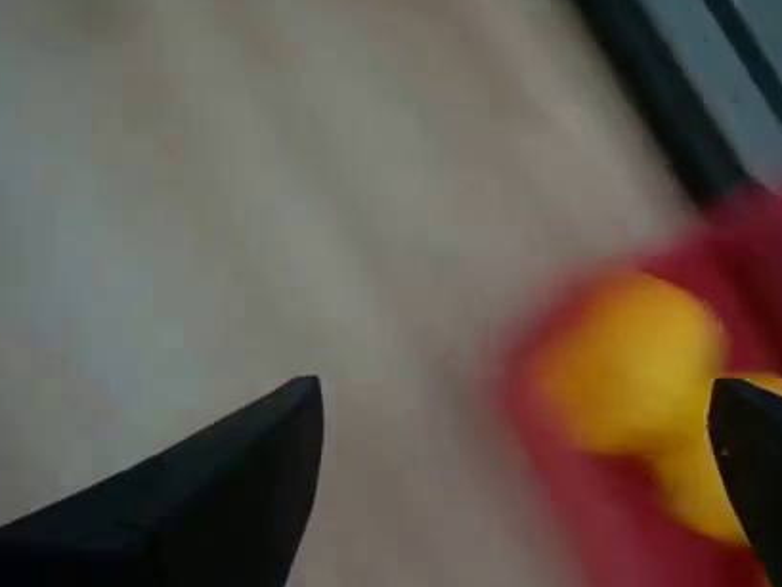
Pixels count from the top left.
> Give the horizontal offset in the image from the fingertips to the yellow lemon near [631, 360]. Give it in cm. Tell me briefly.
4.0 cm right, roughly.
